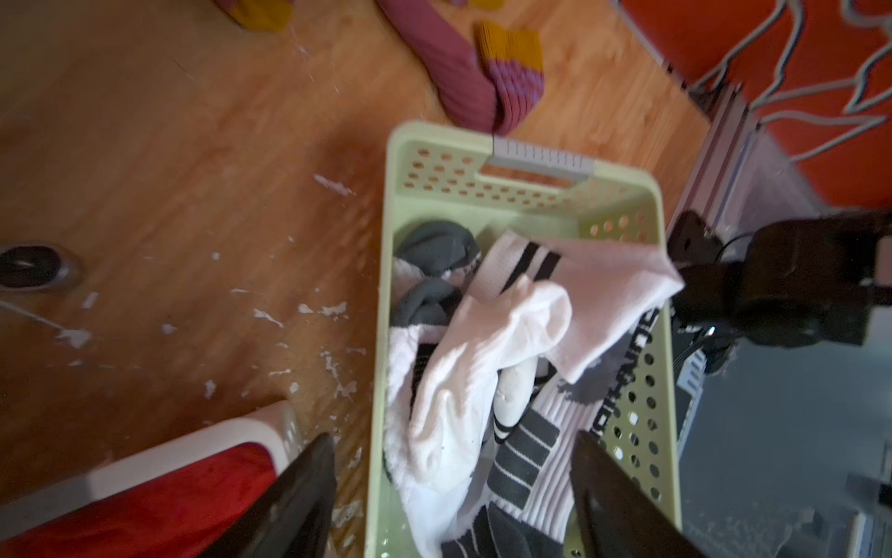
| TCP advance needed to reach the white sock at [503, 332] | 0.085 metres |
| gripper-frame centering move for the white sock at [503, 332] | right 0.030 metres, then down 0.025 metres |
